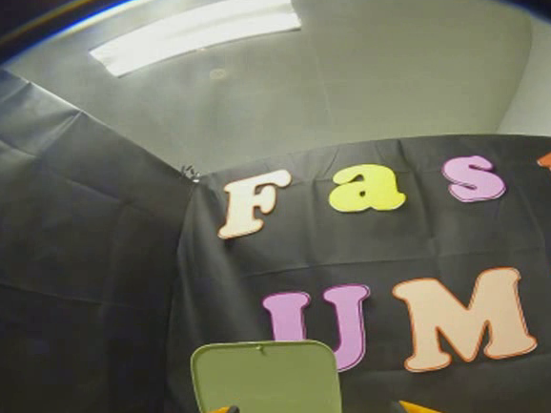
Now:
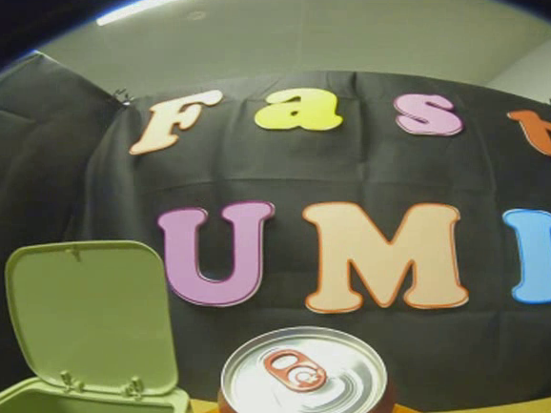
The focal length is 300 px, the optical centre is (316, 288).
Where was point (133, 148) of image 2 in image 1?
[221, 231]
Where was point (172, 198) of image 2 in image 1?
[273, 283]
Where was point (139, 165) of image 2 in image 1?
[231, 249]
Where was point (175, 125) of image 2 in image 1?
[256, 208]
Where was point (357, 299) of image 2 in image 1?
[446, 357]
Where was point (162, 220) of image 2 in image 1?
[267, 302]
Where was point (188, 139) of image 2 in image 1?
[273, 224]
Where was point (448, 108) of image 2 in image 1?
[488, 168]
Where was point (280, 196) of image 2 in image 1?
[370, 277]
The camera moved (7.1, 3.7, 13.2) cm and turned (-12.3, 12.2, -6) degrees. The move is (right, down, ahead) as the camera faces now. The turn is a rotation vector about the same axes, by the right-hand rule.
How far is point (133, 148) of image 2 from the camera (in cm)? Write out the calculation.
In image 1: (221, 231)
Lens distortion: too large to triangulate
Depth by eye ≈ 71.1 cm
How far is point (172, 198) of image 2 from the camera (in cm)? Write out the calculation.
In image 1: (273, 283)
Lens distortion: too large to triangulate
Depth by eye ≈ 68.1 cm
